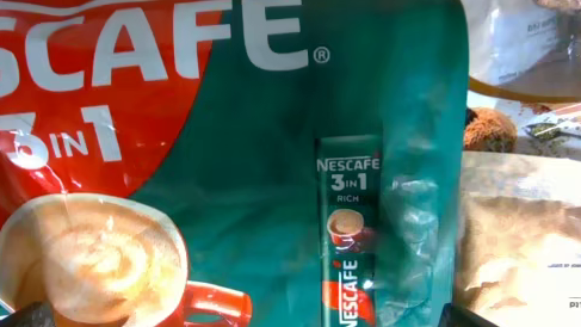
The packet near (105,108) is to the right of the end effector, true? No
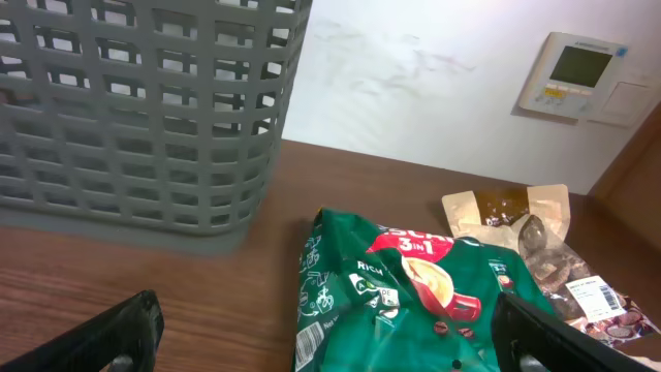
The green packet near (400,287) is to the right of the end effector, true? Yes
